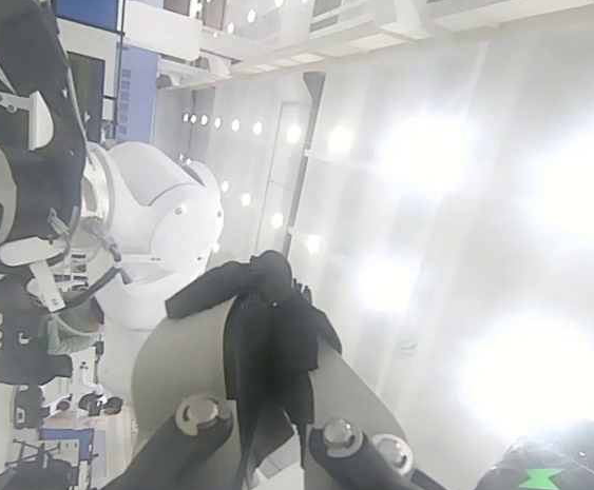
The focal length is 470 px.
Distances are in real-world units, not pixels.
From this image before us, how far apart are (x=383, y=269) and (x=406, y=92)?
1.593 meters

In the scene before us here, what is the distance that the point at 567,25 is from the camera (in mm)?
3004

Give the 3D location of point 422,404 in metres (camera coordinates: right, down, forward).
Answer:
(1.028, 1.350, 3.738)

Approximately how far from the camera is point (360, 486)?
0.263 feet

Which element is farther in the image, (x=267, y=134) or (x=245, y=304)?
(x=267, y=134)

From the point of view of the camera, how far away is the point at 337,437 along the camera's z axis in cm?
8.9

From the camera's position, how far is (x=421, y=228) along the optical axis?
391.3cm

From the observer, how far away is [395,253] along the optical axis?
165.33 inches

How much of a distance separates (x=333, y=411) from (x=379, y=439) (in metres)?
0.012

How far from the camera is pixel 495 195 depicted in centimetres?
329.0

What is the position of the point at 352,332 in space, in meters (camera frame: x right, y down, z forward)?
(0.565, 0.952, 4.737)

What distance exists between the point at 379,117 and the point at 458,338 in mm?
2421

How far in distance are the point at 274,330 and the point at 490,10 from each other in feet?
11.867

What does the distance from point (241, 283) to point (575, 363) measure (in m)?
2.899

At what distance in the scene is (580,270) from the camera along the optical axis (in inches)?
106.10

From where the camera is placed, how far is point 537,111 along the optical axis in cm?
312.9

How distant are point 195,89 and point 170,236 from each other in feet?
25.295

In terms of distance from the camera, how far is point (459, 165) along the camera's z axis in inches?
143.39

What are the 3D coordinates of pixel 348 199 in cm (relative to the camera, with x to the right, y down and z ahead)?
(54.5, -41.3, 521.9)
